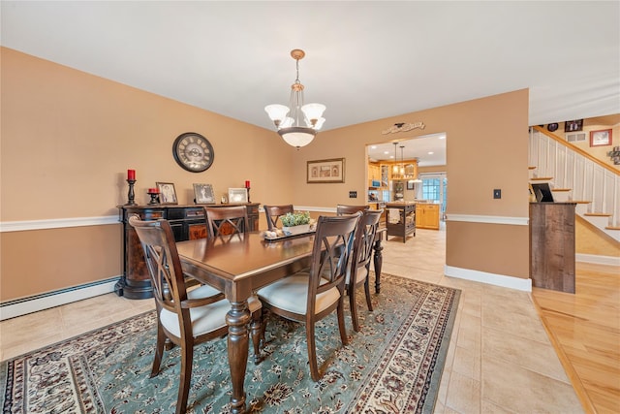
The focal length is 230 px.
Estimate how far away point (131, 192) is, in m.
2.54
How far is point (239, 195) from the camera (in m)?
3.75
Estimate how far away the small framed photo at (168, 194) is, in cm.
294.5
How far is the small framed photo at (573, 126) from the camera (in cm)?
425.0
